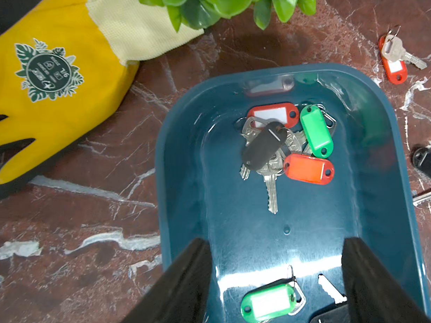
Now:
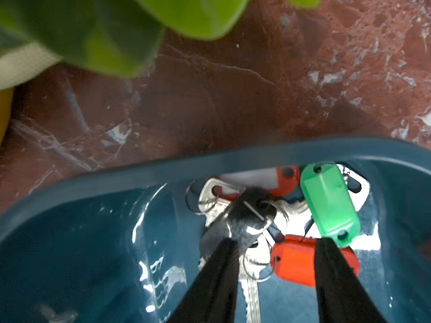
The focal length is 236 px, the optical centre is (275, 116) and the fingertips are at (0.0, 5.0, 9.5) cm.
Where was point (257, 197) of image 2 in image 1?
[276, 127]
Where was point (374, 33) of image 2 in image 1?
[335, 44]
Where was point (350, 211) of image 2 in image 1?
[327, 136]
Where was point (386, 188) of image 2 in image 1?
[345, 121]
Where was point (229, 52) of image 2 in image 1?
[260, 51]
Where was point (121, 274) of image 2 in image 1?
[195, 172]
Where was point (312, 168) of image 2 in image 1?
[306, 109]
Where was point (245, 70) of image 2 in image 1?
[268, 60]
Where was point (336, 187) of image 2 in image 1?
[319, 121]
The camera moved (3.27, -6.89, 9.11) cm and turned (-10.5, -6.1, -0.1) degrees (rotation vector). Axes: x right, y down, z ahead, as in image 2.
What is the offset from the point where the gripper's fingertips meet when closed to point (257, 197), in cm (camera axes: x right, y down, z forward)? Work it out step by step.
In image 1: (276, 127)
Lens distortion: small
Without the rotation = (276, 127) rotated by (10.5, 6.1, 0.1) degrees = (301, 83)
Disparity in y = 83 - 197 = -114 px
Pixels from centre = 83 - 116 = -33 px
Depth = (focal length · move down - pixels from centre · move ahead) / disparity = (236 · (-6.89) - (-33) · 9.11) / (-114) = (-1626.04 - (-300.63)) / (-114) = -1325.41 / (-114) = 11.6 cm
Right of the camera ≈ -0.9 cm
Down from the camera ≈ 3.7 cm
Offset = (right, down, depth) - fingertips = (-0.9, 3.7, 11.6) - (0.0, 5.0, 9.5) = (-0.9, -1.3, 2.1) cm
Would the fingertips close on that exact spot? no
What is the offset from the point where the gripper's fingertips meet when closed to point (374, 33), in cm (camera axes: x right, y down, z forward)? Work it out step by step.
In image 1: (335, 44)
Lens distortion: small
Without the rotation = (335, 44) rotated by (10.5, 6.1, 0.1) degrees = (369, -10)
Disparity in y = -10 - 33 = -43 px
Pixels from centre = -10 - 116 = -126 px
Depth = (focal length · move down - pixels from centre · move ahead) / disparity = (236 · (-6.89) - (-126) · 9.11) / (-43) = (-1626.04 - (-1147.86)) / (-43) = -478.18 / (-43) = 11.1 cm
Right of the camera ≈ 4.7 cm
Down from the camera ≈ -3.7 cm
Offset = (right, down, depth) - fingertips = (4.7, -3.7, 11.1) - (0.0, 5.0, 9.5) = (4.7, -8.7, 1.6) cm
Would the fingertips close on that exact spot? no
